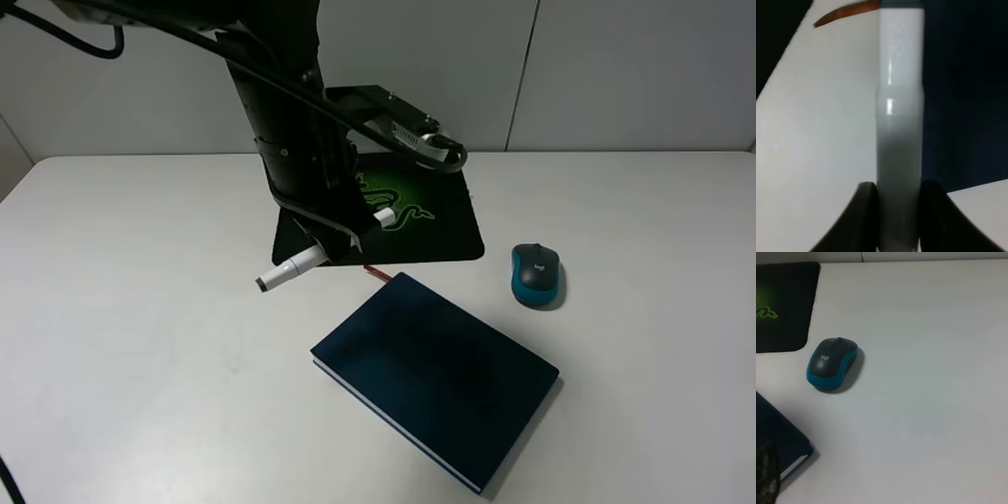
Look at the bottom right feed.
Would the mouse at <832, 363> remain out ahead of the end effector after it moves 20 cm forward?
Yep.
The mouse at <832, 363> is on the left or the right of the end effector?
Left.
